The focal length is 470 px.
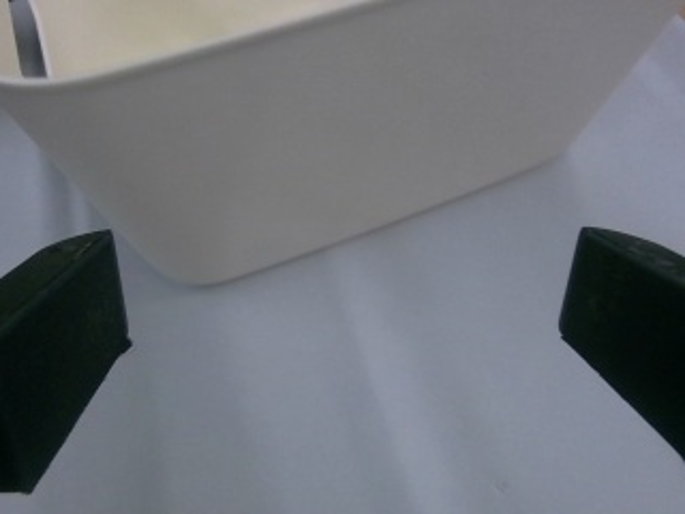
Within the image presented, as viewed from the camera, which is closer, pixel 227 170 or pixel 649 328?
pixel 649 328

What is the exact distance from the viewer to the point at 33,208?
0.835 ft

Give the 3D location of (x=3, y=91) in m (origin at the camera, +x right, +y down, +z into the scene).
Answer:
(-0.082, -0.040, 0.106)

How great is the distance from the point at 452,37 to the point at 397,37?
0.069 feet

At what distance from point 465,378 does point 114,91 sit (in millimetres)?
183

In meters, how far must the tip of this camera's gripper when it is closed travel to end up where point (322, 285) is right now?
0.124

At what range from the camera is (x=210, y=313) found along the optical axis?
0.750ft

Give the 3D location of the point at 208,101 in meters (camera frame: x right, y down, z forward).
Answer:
(-0.038, -0.044, 0.128)

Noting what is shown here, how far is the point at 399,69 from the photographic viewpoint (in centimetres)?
14.9

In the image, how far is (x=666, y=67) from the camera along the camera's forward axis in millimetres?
304

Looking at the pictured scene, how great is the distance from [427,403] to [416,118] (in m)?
0.123

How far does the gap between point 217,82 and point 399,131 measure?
7.6cm

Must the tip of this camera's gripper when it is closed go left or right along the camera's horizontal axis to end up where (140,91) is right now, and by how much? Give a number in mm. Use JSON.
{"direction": "left", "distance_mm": 53}

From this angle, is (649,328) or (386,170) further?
(386,170)

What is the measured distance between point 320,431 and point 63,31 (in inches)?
9.06

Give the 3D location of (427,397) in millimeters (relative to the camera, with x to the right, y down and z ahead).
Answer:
(38, 63, 213)

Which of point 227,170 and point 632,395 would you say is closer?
point 632,395

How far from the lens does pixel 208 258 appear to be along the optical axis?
205mm

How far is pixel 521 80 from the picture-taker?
0.599 feet

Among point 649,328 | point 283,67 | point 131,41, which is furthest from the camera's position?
point 131,41

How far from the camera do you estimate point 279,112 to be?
0.468ft

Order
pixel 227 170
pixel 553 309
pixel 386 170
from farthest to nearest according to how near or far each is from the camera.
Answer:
pixel 553 309, pixel 386 170, pixel 227 170

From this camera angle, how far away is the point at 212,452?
0.657 feet

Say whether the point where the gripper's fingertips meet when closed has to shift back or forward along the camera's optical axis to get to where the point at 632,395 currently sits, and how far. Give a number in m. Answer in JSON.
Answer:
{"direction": "back", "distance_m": 0.032}

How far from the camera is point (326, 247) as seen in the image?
0.246m

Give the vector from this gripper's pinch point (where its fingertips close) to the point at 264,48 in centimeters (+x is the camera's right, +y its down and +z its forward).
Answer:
(-2.1, -6.3, 0.8)

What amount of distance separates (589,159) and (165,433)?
0.266 metres
